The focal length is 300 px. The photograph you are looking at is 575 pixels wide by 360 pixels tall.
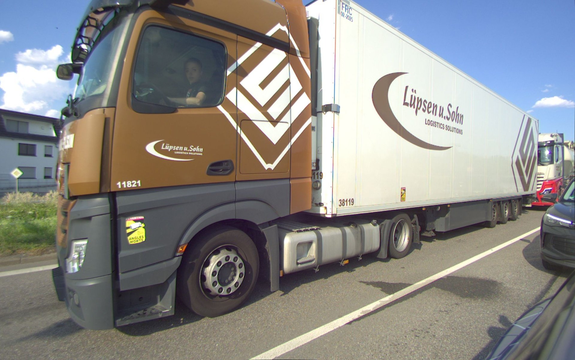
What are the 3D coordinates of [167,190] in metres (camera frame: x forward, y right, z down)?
(2.77, -1.08, 0.13)

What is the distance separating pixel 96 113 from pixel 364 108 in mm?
3544

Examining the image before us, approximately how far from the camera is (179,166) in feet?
9.35

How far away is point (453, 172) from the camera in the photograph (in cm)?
684

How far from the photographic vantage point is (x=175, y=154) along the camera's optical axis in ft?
9.28

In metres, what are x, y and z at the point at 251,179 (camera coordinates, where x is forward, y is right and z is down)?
(3.33, -0.37, 0.03)

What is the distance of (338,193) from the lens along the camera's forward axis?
4.28 m

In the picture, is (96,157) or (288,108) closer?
(96,157)

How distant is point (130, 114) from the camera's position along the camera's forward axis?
258 cm

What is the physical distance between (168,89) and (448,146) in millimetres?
6099

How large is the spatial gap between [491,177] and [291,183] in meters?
7.60

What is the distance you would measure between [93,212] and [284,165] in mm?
2039

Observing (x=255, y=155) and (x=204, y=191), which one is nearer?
(x=204, y=191)

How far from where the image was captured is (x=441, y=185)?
6458 millimetres

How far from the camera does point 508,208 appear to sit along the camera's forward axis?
10.2 metres

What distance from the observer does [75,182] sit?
242cm

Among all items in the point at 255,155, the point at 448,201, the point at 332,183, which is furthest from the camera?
the point at 448,201

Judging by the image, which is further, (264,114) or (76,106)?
(264,114)

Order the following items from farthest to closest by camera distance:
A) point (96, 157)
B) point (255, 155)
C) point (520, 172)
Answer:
point (520, 172), point (255, 155), point (96, 157)

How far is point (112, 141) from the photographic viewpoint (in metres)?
2.51

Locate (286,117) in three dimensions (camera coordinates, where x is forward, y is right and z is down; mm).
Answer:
(3687, 31, -703)

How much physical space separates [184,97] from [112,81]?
27.6 inches

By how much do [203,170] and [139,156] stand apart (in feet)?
1.98
